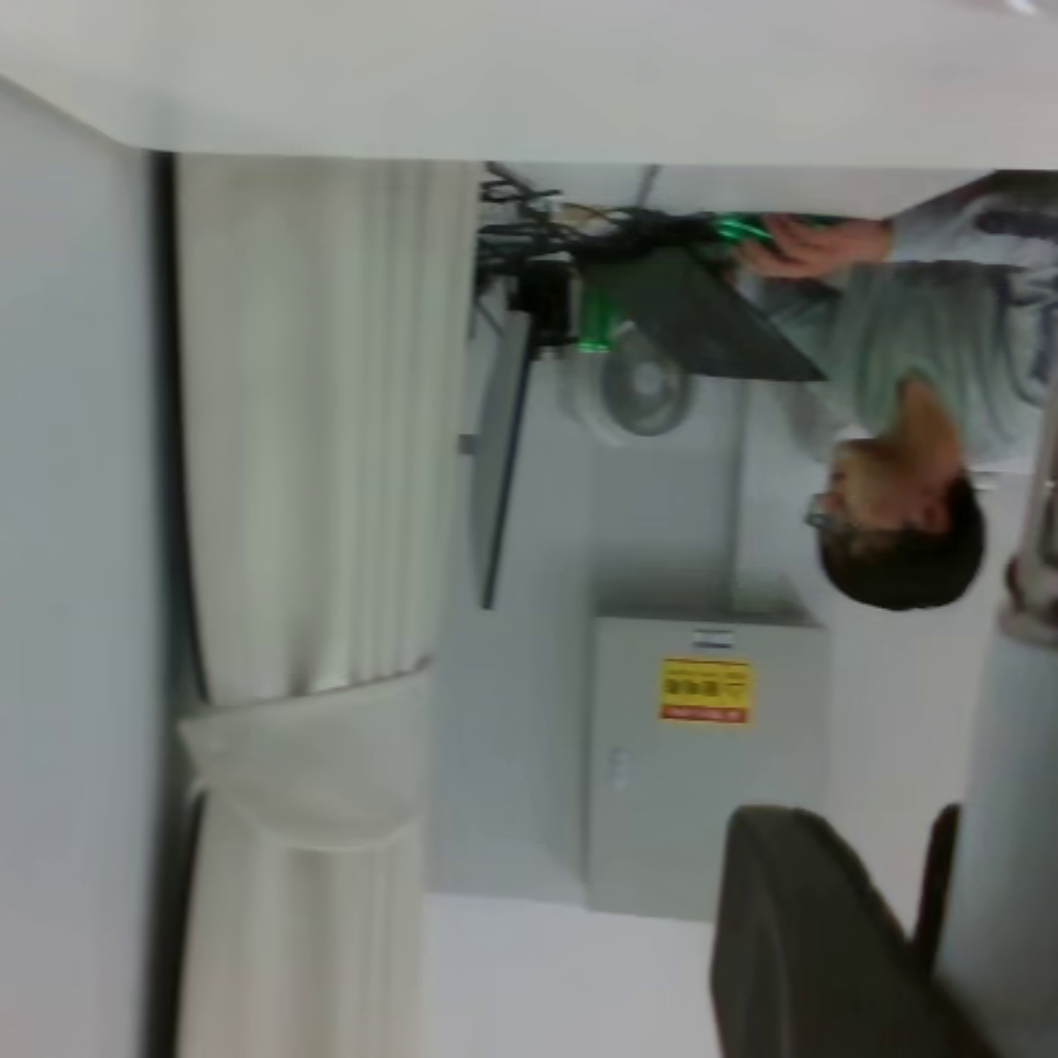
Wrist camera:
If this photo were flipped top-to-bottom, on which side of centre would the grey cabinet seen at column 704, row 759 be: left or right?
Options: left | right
right
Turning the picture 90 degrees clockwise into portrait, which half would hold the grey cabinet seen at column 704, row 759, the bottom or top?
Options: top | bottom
bottom
